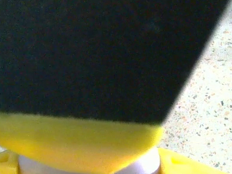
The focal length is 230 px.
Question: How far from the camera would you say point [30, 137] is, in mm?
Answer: 42 millimetres.

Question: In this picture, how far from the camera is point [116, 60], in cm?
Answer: 3.4 centimetres.

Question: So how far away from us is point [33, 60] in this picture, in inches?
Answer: 1.3 inches.

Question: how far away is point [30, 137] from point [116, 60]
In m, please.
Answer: 0.022 metres.

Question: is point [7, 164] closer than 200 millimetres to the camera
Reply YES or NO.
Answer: YES.

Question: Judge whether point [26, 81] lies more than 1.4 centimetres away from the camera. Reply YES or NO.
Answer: YES.

